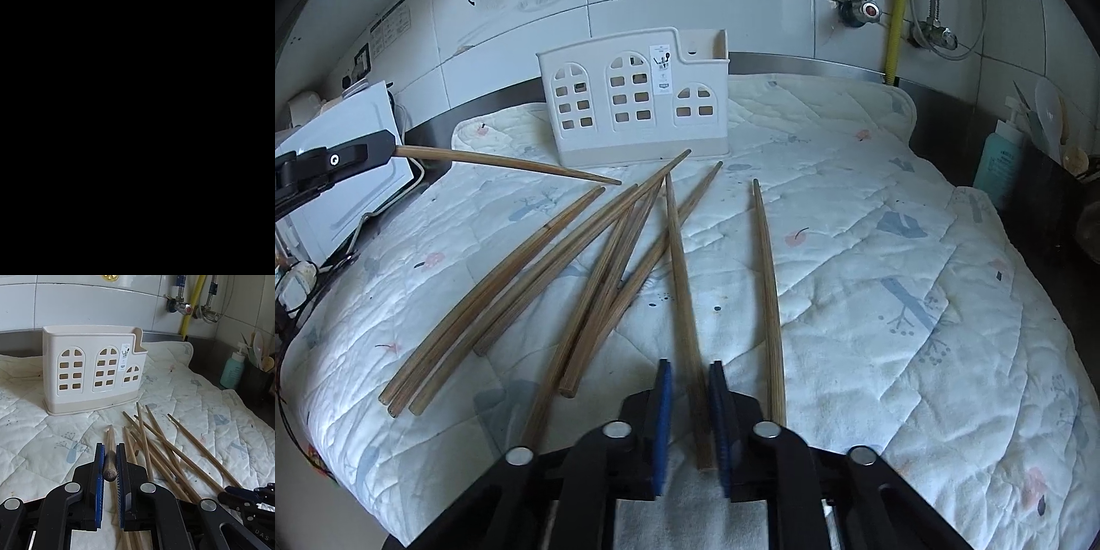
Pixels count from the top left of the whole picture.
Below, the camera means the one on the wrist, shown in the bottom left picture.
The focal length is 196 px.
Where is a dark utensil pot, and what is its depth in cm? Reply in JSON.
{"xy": [257, 381], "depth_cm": 47.6}
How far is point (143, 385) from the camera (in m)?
0.48
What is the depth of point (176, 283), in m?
0.47
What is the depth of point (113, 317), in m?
0.48
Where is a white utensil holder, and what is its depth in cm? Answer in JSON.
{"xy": [92, 374], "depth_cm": 32.2}
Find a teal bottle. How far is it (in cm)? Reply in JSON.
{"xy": [232, 370], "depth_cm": 54.2}
